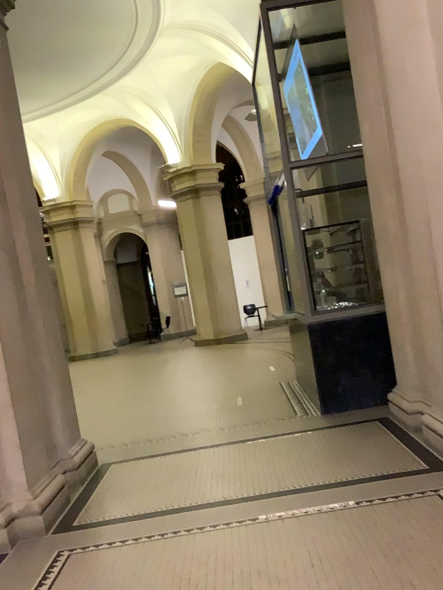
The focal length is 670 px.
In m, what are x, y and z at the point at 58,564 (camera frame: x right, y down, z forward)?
(-0.92, 1.53, 3.77)

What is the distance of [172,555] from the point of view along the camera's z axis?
3.64 m

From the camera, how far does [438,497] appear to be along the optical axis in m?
3.83

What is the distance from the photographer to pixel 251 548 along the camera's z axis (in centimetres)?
356

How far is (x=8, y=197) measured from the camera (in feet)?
16.5

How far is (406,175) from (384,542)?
8.23 feet

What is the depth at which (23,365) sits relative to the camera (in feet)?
15.9

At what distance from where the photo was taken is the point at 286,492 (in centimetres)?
440

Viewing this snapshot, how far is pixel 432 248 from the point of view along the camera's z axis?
4499 mm

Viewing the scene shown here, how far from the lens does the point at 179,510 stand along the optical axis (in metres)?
4.36

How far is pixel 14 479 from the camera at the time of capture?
444cm

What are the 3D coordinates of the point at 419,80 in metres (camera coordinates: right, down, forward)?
(1.29, -1.39, 4.44)

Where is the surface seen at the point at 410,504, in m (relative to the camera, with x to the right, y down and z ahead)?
(1.09, 1.21, 3.82)
